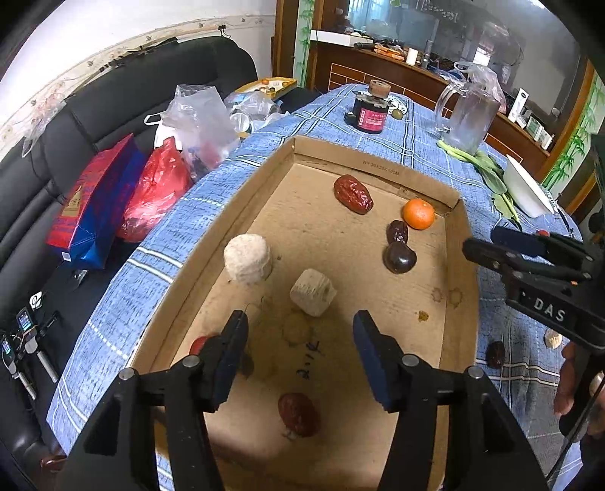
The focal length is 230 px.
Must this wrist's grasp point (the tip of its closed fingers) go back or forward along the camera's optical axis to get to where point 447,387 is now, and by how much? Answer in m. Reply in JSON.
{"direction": "back", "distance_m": 0.070}

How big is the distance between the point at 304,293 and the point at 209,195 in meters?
0.139

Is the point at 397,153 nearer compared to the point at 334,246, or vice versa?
the point at 334,246

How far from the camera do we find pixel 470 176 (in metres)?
0.303

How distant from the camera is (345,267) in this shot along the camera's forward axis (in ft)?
0.613

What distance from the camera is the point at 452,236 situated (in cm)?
20.8

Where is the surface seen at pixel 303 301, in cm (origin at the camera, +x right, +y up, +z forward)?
(0.1, -3.2, 15.3)

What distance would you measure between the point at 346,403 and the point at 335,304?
0.241ft

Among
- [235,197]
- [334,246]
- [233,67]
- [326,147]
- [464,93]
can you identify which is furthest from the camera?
[233,67]

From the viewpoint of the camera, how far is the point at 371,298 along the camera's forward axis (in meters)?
0.173

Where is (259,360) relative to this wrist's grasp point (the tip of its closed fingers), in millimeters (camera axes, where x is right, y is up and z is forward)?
(-28, -36, 12)

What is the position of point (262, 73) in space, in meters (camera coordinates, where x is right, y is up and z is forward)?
(-0.229, 1.056, 1.045)

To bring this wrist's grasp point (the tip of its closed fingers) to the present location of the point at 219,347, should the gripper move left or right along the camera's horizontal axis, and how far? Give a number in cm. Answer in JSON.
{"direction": "left", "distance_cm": 3.3}

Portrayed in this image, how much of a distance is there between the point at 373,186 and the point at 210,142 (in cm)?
51.6

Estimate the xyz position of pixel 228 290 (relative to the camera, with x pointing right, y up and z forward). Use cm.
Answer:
(-5.5, -2.8, 16.9)

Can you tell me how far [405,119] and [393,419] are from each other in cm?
50.9

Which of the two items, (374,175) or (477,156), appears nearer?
(374,175)

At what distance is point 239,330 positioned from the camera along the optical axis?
100mm

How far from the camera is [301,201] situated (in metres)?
0.225

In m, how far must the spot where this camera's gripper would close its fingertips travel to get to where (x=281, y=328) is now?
0.033

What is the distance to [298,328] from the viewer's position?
0.512ft

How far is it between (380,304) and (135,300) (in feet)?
0.629

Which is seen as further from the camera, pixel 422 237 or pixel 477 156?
pixel 477 156

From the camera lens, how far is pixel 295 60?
1034 mm

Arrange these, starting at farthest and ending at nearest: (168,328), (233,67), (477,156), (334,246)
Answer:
(233,67) > (477,156) > (334,246) > (168,328)

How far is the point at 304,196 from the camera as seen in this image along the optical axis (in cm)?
22.9

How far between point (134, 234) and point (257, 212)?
46.7 centimetres
